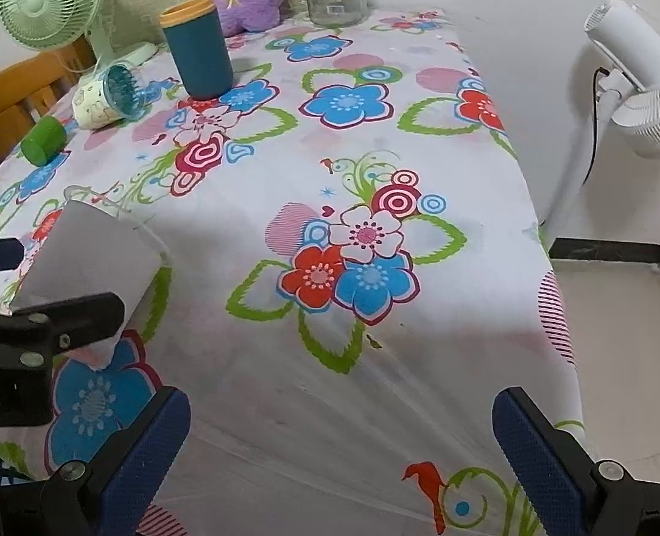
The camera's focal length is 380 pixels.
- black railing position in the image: Not found.
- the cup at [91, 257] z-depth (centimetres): 16.2
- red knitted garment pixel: Not in view.
